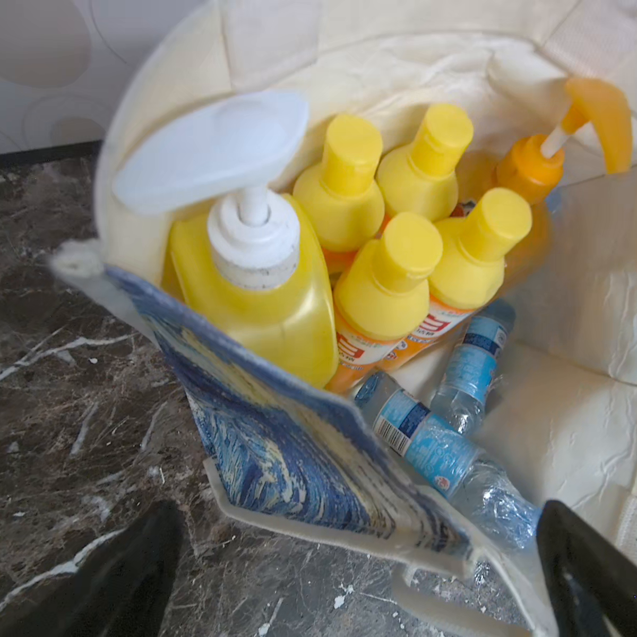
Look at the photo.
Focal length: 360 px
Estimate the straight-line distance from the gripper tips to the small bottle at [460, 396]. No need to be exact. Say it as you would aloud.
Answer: Ten inches
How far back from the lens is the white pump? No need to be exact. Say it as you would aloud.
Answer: Four inches
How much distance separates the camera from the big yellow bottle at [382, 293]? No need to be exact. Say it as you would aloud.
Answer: Seven inches
